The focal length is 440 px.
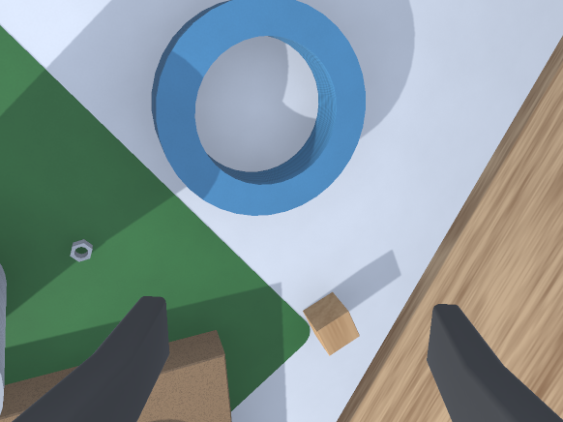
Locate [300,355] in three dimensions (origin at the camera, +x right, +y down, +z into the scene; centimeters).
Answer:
(1.4, 10.5, 32.6)

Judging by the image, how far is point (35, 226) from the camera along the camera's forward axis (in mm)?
231

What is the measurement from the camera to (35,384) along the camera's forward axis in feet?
0.838

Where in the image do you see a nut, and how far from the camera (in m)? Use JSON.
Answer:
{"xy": [81, 256], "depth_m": 0.242}

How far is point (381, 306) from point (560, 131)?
307mm

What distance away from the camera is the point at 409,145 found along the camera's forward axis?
0.291 meters

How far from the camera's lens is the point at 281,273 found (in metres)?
0.294

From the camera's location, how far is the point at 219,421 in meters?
0.287

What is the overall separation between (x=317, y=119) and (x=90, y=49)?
0.406ft

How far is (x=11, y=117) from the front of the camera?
8.24 inches

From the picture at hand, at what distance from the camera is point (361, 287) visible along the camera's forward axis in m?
0.323

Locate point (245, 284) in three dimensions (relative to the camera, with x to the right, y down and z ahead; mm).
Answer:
(-23, 46, 287)

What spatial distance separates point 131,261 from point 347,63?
16.2 cm

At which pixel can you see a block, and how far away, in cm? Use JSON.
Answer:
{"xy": [331, 323], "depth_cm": 29.1}

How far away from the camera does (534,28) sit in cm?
29.1
